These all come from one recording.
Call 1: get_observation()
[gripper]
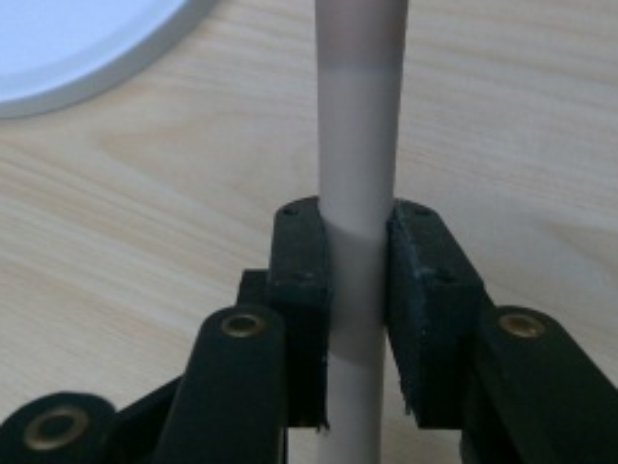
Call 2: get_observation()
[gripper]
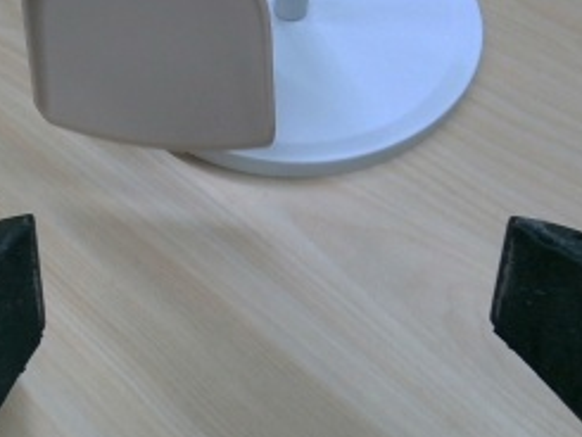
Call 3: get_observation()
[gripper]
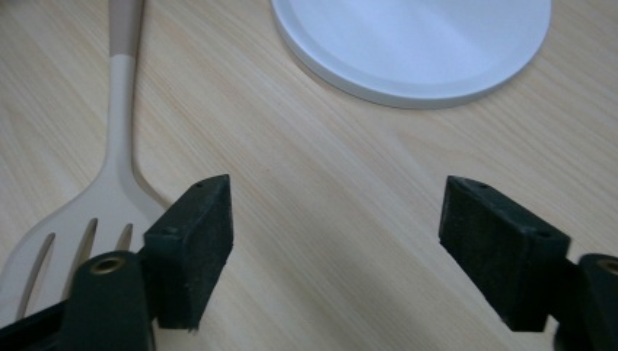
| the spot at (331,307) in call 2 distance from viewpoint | 0.224 m |
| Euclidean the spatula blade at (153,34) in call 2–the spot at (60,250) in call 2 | 0.110 m |
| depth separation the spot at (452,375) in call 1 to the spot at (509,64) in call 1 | 0.094 m |
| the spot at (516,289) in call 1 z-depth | 0.158 m |
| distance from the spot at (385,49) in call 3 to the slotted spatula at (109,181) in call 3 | 0.192 m |
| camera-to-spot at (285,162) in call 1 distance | 0.180 m |
